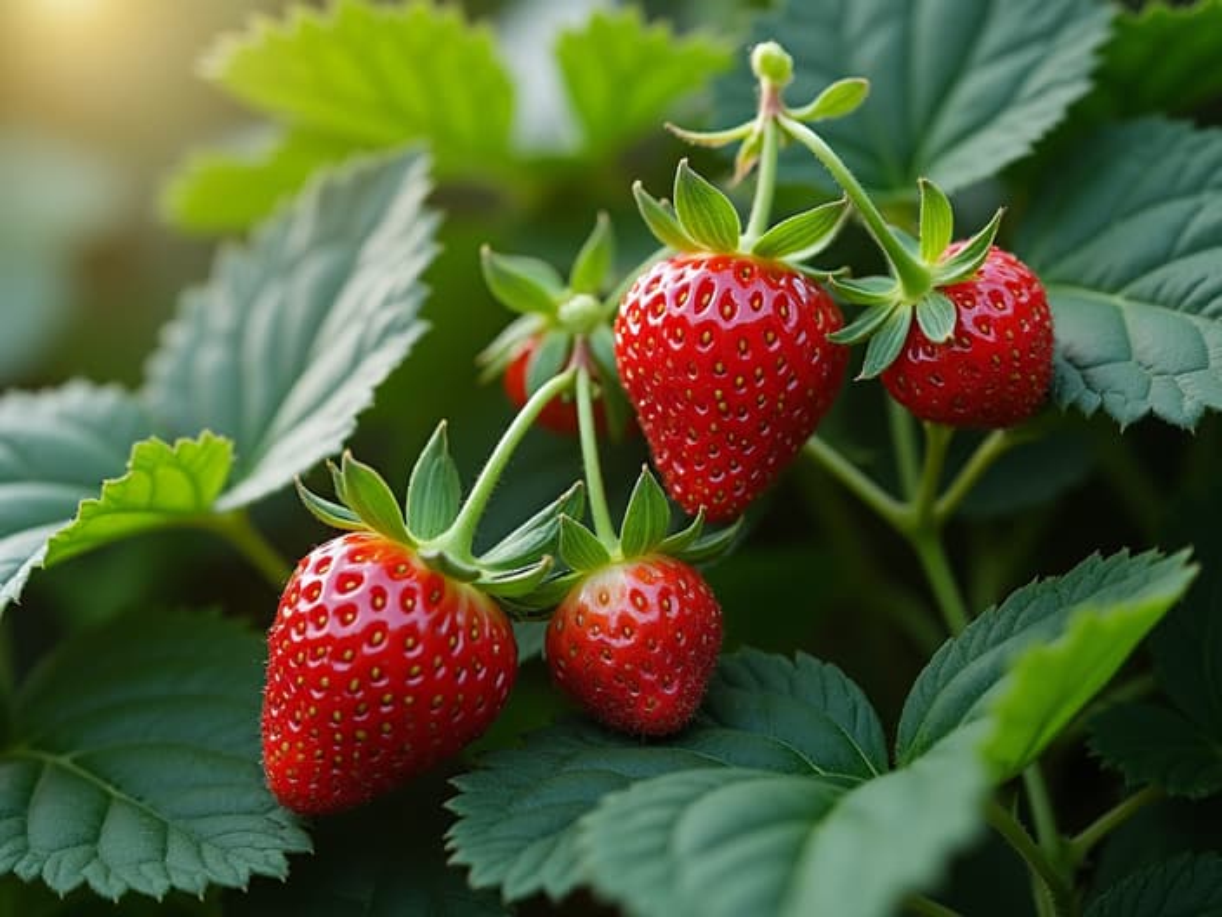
Based on the photo, the length of the large strawberry @ (726, 348) is estimated at 42mm.
From the image, the width of the green sepal @ (433, 488) is estimated at 7mm.
The real width of the ripe red strawberry @ (377, 674) is roughly 29mm.
The overall length of the green sepal @ (433, 488) works out to 15mm.
To fit around the large strawberry @ (726, 348), the fingers should spread 30mm.
Relative to the camera, the strawberry stem @ (495, 471) sits at a depth of 276mm.
The large strawberry @ (726, 348) lies at roughly 273mm from the camera.
